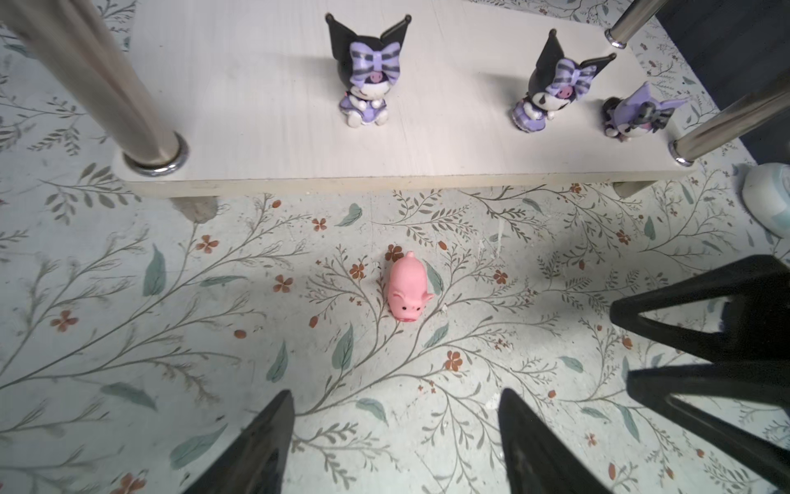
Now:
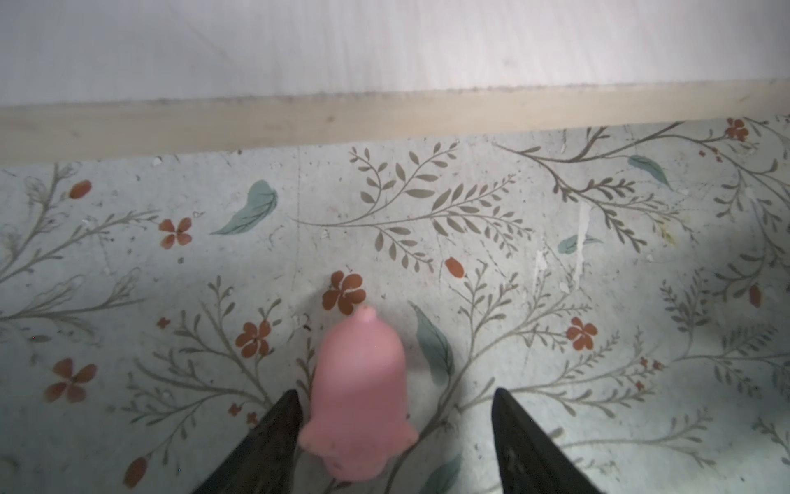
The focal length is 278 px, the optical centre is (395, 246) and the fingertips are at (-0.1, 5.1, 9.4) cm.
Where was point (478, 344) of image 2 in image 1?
[454, 279]
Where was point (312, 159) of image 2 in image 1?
[376, 194]
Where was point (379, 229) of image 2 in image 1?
[408, 227]
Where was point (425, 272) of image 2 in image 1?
[429, 246]
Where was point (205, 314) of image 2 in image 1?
[335, 259]
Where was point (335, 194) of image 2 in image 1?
[387, 210]
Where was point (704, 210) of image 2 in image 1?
[558, 225]
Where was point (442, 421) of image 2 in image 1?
[439, 309]
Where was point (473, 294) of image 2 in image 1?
[451, 257]
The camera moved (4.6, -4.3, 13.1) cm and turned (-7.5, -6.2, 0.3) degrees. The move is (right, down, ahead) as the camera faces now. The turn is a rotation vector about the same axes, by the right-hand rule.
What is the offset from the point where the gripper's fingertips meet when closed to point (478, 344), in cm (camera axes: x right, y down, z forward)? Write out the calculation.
In image 1: (454, 279)
Lens distortion: small
Without the rotation = (454, 279) rotated by (7.5, 6.2, -0.3) degrees = (486, 242)
Shift in y = 242 - 344 = -102 px
Pixels from centre = 242 - 246 = -4 px
Depth = (focal length * move down - pixels from centre * move ahead) / shift = (278 * (-4.3) - (-4) * 13.1) / (-102) = (-1195.4 - (-52.4)) / (-102) = -1143 / (-102) = 11.2 cm
Right of the camera ~ 3.4 cm
Down from the camera ~ 3.7 cm
From the fingertips = (right, down, depth) - fingertips = (3.4, 3.7, 11.2) - (-0.1, 5.1, 9.4) = (3.5, -1.4, 1.8) cm
Between the fingers? no
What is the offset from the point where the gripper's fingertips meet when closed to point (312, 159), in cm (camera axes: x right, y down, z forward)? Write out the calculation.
In image 1: (376, 194)
Lens distortion: small
Without the rotation = (376, 194) rotated by (7.5, 6.2, -0.3) degrees = (406, 155)
Shift in x = 406 - 312 = 94 px
Pixels from centre = 406 - 395 = 11 px
Depth = (focal length * move right - pixels from centre * move ahead) / shift = (278 * 4.6 - 11 * 13.1) / 94 = (1278.8 - 144.1) / 94 = 1134.7 / 94 = 12.1 cm
Right of the camera ~ -3.6 cm
Down from the camera ~ -3.5 cm
From the fingertips = (right, down, depth) - fingertips = (-3.6, -3.5, 12.1) - (-0.1, 5.1, 9.4) = (-3.5, -8.6, 2.7) cm
Between the fingers? no
